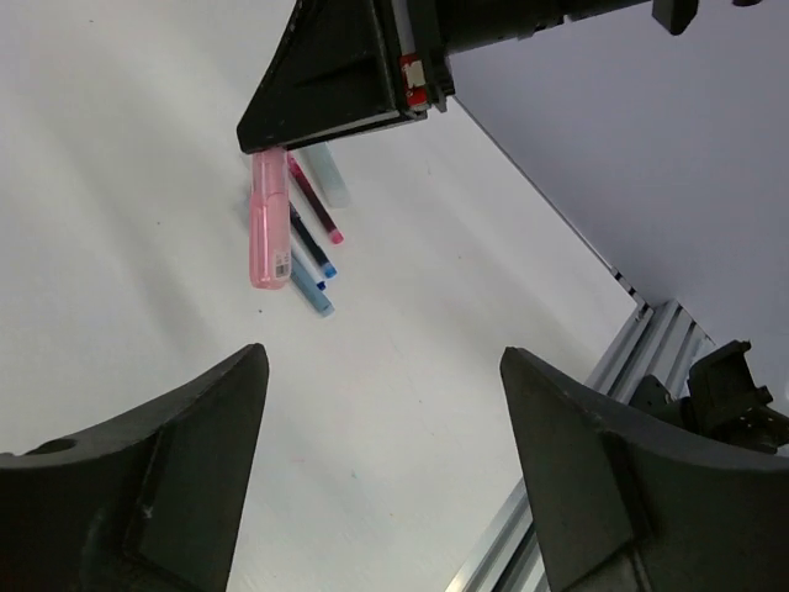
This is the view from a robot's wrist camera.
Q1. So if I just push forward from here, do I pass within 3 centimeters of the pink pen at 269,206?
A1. no

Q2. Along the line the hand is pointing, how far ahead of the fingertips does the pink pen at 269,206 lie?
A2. 10.2 centimeters forward.

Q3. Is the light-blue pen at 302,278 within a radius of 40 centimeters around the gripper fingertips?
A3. yes

